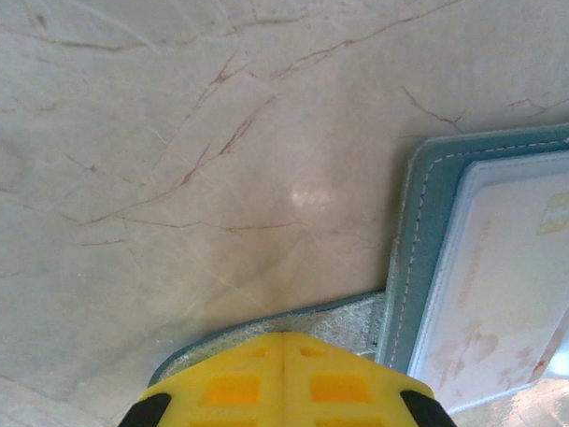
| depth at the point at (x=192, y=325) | 8 cm |
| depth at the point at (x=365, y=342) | 10 cm |
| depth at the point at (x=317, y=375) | 7 cm |
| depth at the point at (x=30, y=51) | 5 cm |
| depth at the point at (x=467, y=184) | 8 cm |
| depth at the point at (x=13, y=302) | 7 cm |
